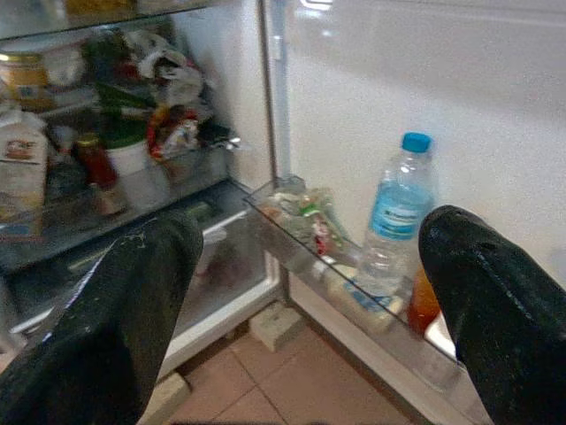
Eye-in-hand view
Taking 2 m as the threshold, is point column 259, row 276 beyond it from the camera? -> No
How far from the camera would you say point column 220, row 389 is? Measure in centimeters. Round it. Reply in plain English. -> The distance from the camera to point column 220, row 389 is 86 cm.
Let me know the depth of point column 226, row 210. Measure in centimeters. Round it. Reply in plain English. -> The camera sees point column 226, row 210 at a depth of 79 cm.
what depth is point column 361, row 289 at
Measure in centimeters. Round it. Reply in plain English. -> Relative to the camera, point column 361, row 289 sits at a depth of 50 cm.
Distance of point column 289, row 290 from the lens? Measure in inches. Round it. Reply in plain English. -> Point column 289, row 290 lies at roughly 35 in from the camera.
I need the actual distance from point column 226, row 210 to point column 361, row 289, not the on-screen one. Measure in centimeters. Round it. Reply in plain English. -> In the real scene, point column 226, row 210 and point column 361, row 289 are separated by 39 cm, point to point.
